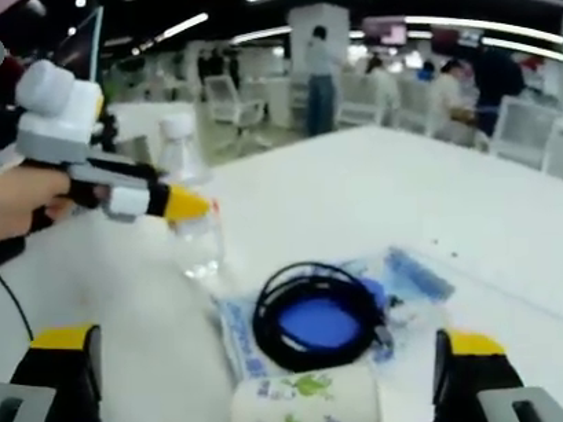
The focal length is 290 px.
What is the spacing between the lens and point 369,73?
2.59 metres

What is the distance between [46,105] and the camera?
0.476 feet

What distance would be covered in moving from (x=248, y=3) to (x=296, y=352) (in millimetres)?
6076

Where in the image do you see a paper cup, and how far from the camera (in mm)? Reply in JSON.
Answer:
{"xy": [307, 413], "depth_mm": 127}

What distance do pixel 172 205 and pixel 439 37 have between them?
3340 millimetres

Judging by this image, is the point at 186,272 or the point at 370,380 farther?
the point at 186,272

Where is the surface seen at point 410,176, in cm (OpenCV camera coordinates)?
(26.6, -6.9, 55.5)

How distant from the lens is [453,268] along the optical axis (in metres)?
0.30

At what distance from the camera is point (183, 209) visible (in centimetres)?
23.4

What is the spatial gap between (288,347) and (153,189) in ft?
0.54

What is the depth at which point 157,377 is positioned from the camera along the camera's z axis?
19.6cm

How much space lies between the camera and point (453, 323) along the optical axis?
23.1 centimetres

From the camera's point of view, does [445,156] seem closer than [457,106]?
Yes

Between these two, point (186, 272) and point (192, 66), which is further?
point (192, 66)

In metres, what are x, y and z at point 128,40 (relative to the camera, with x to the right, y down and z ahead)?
(-2.832, -3.220, 4.251)

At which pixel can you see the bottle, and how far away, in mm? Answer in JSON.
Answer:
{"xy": [200, 242], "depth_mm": 286}

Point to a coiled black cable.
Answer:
(318, 315)

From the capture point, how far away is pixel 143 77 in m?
4.69

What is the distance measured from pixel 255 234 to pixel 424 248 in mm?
226

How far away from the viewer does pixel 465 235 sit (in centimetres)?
35.8
